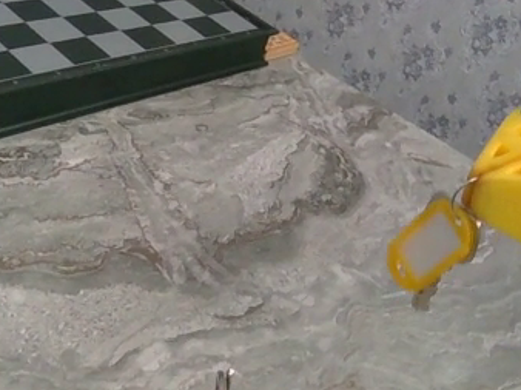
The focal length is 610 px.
If this photo were printed across a two-page spread, which page would the yellow key at (440,238) be on, right or left?
[A] right
[B] left
Answer:
[A] right
If you set aside whichever of the yellow key at (440,238) and the small wooden block at (282,45) is farther from the camera, is the yellow key at (440,238) what remains?
[A] yes
[B] no
Answer:
[A] yes
Within the frame, could more equal-width items be lined up side by side to the left of the chessboard at (19,56) than to its right?
[A] yes
[B] no
Answer:
[B] no
In top-left-origin pixel coordinates, would checking whether the y of the yellow key at (440,238) is below the y of the small wooden block at (282,45) numerically return true?
[A] yes
[B] no
Answer:
[B] no
Compared with the right side of the image, does the left side show more or less of the chessboard at (19,56)?
[A] less
[B] more
Answer:
[B] more
